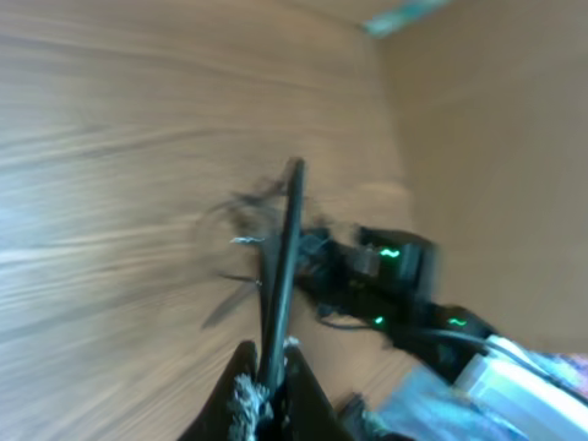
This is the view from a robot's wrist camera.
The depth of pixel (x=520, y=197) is 88.6 cm.
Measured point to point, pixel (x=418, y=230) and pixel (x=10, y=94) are 89.2 cm apart.
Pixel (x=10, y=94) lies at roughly 37.5 cm from the camera.
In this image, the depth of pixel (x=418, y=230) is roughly 102.4 cm.
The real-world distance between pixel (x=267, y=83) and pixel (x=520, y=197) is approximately 60.6 cm.
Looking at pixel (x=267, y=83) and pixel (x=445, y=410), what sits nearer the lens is pixel (x=267, y=83).
